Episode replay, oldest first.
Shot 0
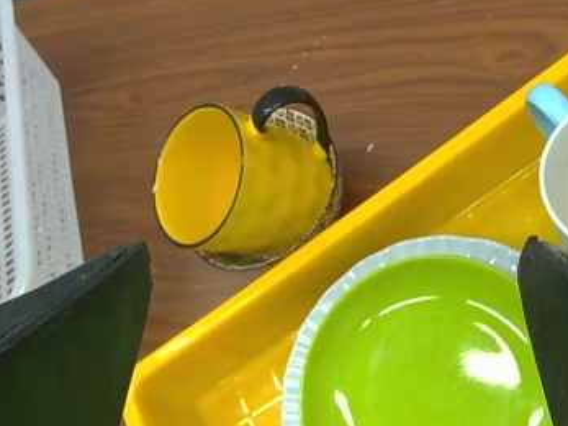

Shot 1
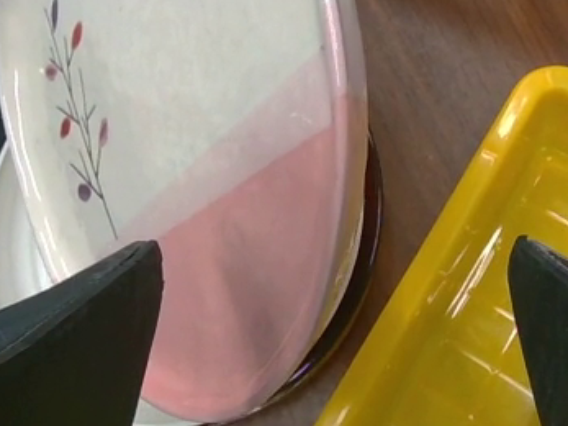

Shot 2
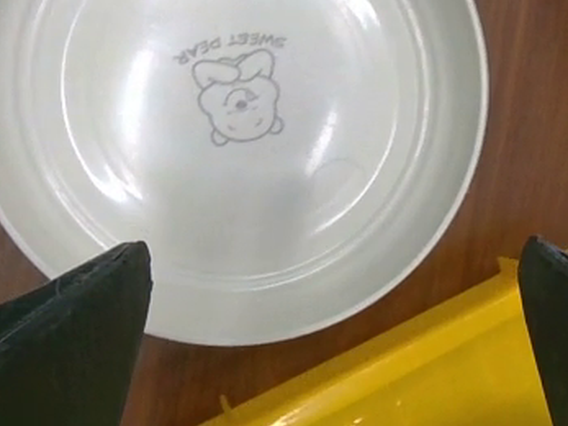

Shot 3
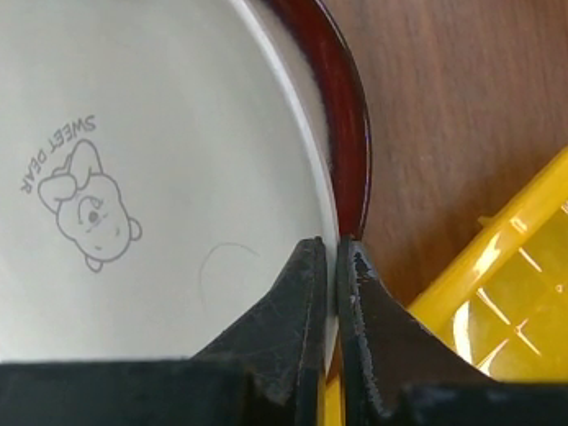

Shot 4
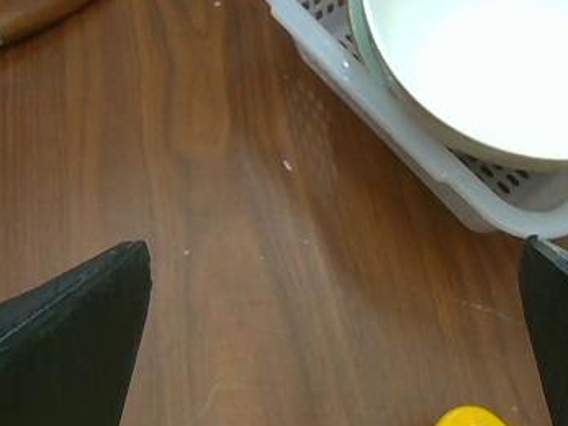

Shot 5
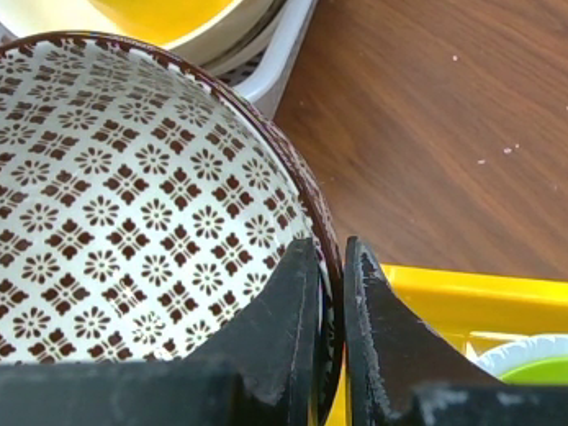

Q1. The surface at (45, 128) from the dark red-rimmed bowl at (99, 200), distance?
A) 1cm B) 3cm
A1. B)

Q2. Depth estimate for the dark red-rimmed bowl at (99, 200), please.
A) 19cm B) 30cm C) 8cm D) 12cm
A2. A)

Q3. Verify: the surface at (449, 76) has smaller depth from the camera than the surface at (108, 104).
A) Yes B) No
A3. B)

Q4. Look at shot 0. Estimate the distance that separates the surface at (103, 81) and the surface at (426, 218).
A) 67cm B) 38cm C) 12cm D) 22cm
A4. B)

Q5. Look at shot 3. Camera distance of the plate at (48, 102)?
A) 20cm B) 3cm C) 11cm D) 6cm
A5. A)

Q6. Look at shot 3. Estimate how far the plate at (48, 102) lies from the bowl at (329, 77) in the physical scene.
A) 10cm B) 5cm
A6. A)

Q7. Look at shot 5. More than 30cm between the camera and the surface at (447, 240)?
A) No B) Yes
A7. B)

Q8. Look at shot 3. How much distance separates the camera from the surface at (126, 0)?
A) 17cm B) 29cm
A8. A)

